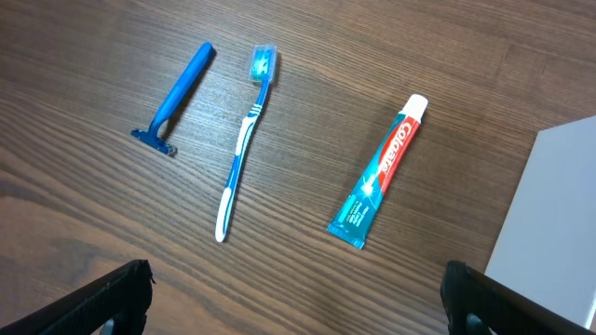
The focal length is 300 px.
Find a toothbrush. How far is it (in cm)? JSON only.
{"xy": [262, 73], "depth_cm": 28.0}
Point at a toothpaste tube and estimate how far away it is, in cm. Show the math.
Position in the image: (350, 223)
Edge pixels: (344, 239), (416, 95)
Apparent size = √((416 - 344)² + (239 - 95)²) = 161 px
True size ≈ 14.3 cm
Distance = focal length · true size / apparent size = 300 · 14.3 / 161 = 26.6 cm
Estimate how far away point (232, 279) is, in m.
0.274
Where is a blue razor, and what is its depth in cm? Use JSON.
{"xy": [145, 135], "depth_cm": 27.8}
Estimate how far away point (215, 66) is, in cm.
29.5
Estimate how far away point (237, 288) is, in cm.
27.3
